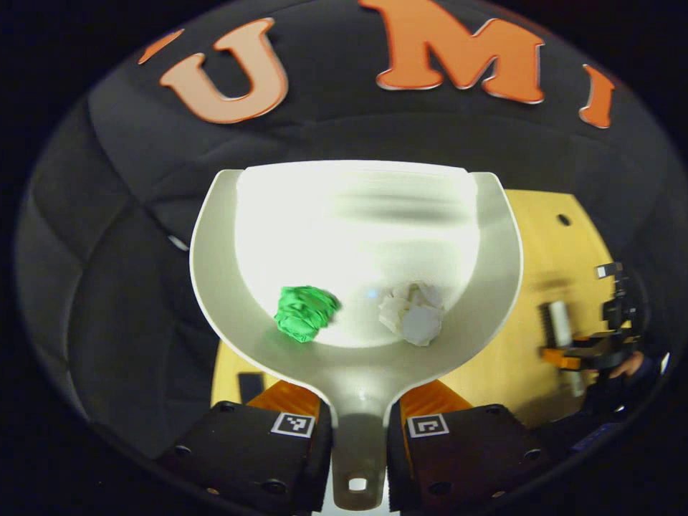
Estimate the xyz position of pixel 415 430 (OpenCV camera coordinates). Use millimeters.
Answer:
(23, 66, 54)

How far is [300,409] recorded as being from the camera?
76 millimetres

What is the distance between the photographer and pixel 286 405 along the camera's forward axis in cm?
7.8

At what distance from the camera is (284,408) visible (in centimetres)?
7.6

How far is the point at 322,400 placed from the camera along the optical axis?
8.4cm

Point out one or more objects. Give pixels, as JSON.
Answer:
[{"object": "dustpan", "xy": [357, 215]}]

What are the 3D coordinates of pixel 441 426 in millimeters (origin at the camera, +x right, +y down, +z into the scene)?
(32, 66, 53)

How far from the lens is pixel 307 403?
0.082 metres

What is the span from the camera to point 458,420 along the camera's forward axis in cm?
5.4

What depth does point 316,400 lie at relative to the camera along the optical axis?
0.084 meters

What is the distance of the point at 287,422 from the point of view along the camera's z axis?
0.061 meters
